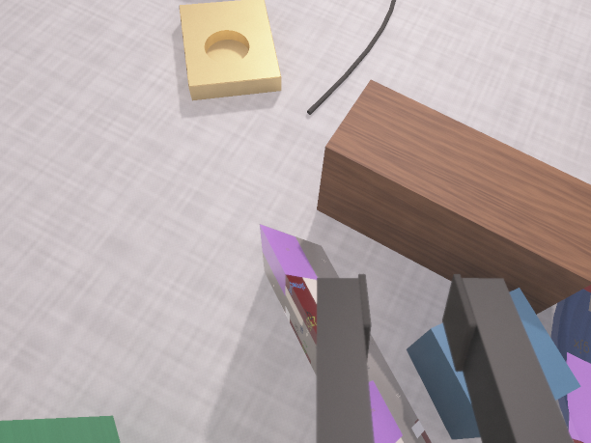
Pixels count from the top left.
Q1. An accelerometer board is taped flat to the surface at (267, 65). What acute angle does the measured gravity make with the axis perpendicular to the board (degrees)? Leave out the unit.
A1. 0

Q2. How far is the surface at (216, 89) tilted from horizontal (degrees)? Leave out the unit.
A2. 89

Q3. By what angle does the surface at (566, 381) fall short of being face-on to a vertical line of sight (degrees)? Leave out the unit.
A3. 0

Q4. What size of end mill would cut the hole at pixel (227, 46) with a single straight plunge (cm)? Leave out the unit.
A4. 3

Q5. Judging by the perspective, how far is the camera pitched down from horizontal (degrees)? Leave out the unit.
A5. 65

